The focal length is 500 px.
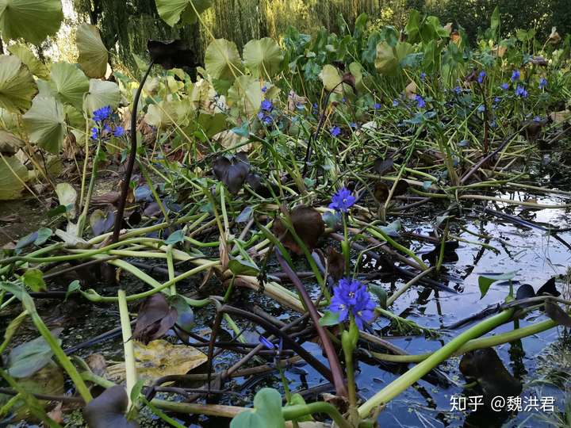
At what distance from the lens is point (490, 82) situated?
2.21 metres

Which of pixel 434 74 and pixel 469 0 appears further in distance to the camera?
pixel 469 0

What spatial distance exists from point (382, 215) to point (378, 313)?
369 millimetres

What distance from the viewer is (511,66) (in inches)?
108

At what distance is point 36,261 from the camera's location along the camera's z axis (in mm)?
765

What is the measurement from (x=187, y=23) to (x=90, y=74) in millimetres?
301

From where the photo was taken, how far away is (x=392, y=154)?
1.47 meters

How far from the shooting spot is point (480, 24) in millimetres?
8656

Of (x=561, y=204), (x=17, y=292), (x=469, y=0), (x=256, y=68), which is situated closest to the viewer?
(x=17, y=292)

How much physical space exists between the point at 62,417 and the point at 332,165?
889 millimetres

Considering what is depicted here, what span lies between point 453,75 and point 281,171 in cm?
129

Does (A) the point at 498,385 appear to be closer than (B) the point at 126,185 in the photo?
Yes

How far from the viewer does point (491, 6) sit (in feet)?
29.2

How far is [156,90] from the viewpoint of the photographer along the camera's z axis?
2.58 m

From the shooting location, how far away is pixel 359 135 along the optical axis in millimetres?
1777

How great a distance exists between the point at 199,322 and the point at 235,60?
111cm

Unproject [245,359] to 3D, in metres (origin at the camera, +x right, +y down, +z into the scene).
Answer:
(-0.04, 0.16, 0.55)

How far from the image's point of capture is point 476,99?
2111 mm

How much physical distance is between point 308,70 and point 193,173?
129 cm

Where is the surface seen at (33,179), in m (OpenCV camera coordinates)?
(-0.98, -0.13, 1.97)

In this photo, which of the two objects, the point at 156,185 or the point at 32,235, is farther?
the point at 156,185

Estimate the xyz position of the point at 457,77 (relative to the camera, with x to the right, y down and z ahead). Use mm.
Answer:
(791, -628, 2312)

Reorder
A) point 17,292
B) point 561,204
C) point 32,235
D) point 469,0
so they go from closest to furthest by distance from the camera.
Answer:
point 17,292 < point 32,235 < point 561,204 < point 469,0
